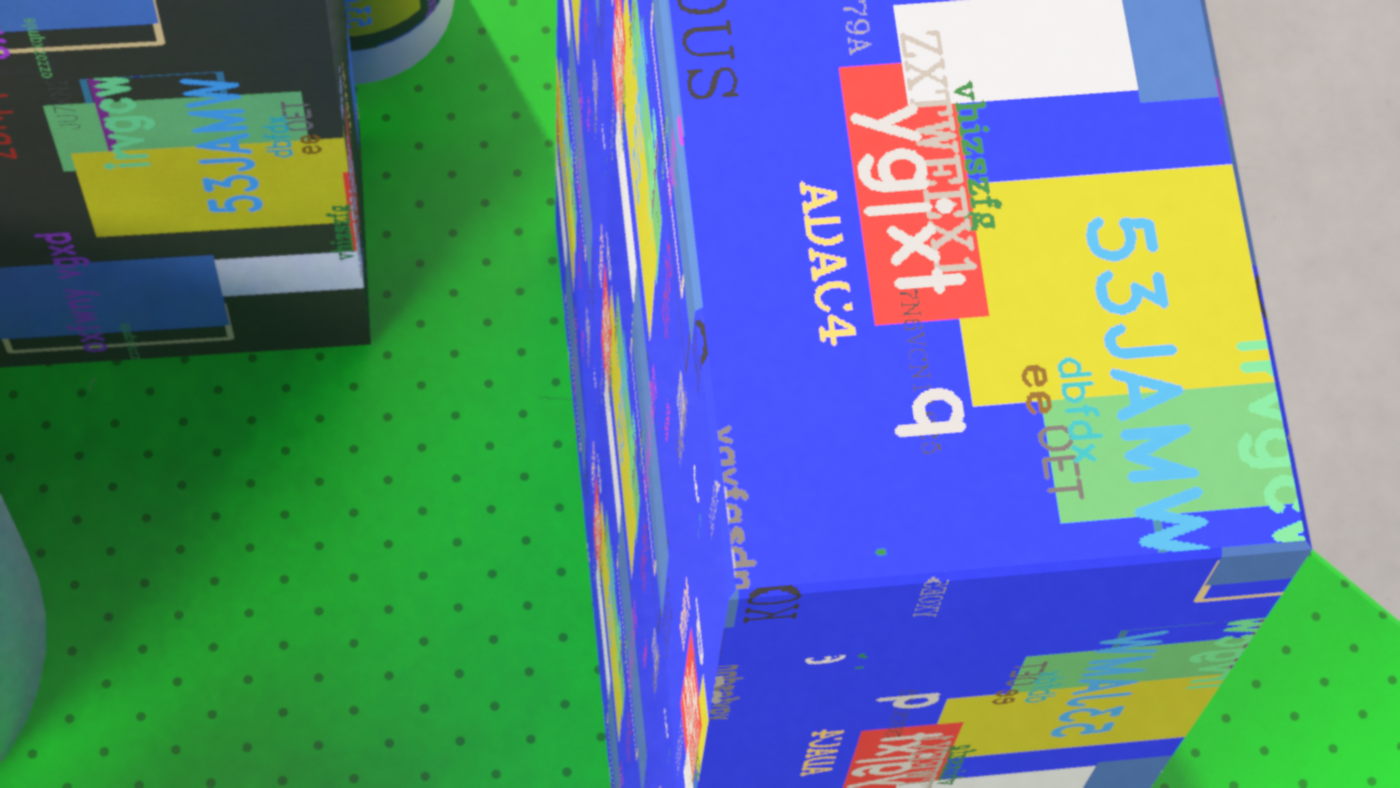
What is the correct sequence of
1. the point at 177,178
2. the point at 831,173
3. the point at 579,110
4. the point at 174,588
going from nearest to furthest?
the point at 831,173
the point at 579,110
the point at 177,178
the point at 174,588

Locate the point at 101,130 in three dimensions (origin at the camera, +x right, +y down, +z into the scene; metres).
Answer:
(-0.109, -0.048, 0.552)

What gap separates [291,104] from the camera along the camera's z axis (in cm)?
55.0

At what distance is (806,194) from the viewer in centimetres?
32.8

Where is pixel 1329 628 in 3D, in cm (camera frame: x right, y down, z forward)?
(13.2, 4.9, 63.7)

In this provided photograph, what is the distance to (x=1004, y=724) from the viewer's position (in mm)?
364

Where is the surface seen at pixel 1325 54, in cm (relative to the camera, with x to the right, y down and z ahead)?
(34.6, -18.8, 167.9)

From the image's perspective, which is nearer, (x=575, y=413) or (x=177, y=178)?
(x=177, y=178)

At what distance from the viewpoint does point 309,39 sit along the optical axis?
529mm

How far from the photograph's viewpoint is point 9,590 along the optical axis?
58.1 cm

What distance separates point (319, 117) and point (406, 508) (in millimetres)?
111

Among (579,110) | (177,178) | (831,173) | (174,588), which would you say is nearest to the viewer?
(831,173)

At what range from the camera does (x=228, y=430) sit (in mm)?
643

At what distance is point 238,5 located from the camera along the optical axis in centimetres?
51.6

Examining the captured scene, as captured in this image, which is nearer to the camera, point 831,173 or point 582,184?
point 831,173

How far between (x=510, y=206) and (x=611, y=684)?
133 millimetres

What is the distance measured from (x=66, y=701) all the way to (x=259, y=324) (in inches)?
3.44

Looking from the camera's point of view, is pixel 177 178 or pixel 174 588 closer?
pixel 177 178

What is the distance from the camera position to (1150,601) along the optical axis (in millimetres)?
326

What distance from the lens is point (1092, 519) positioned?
12.39 inches

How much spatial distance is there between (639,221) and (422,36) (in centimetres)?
28.5

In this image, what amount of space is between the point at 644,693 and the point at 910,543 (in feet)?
0.54

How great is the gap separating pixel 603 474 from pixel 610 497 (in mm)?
18
